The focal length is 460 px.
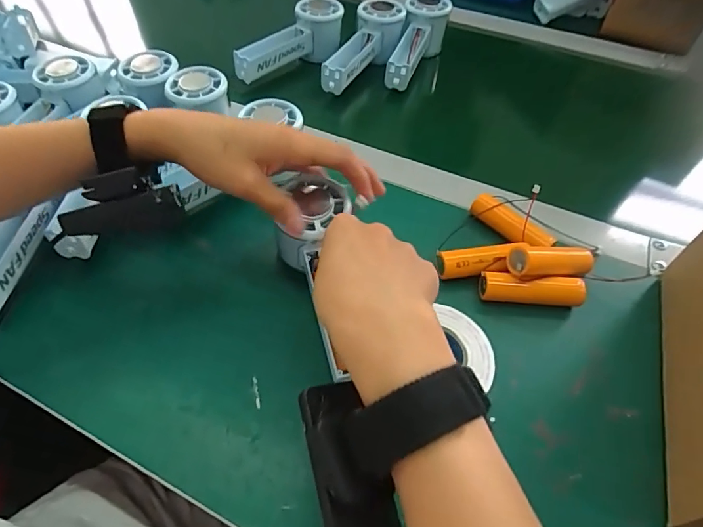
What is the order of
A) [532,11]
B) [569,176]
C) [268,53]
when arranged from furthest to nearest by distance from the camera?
[569,176] → [532,11] → [268,53]

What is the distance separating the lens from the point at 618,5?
596 millimetres

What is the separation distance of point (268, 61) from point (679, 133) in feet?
1.774

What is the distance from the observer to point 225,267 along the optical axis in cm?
37.4

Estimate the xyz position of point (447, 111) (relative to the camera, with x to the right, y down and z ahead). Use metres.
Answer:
(0.173, -0.279, 0.838)

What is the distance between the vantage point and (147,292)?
35.6 cm

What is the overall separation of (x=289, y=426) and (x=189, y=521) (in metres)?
0.207

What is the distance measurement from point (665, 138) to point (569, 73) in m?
0.153

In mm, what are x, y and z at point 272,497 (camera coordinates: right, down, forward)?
(-47, 136, 273)

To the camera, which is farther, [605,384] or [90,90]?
[90,90]

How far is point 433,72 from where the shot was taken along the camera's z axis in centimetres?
60.9

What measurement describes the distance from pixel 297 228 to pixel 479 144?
2.130 feet

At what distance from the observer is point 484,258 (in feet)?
1.184

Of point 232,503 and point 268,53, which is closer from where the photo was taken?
point 232,503

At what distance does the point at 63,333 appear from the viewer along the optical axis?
0.324 m

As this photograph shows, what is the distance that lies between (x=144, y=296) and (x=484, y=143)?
2.245 ft

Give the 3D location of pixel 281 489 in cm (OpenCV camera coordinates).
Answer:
(-4.2, 13.3, 27.6)

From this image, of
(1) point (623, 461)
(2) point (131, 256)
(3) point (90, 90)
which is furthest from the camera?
(3) point (90, 90)

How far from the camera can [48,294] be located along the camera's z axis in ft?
1.100

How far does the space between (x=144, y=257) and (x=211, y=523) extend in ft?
0.817

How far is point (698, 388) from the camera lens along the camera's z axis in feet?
0.871

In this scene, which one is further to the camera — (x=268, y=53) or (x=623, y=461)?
(x=268, y=53)

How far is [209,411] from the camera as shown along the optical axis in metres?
0.305
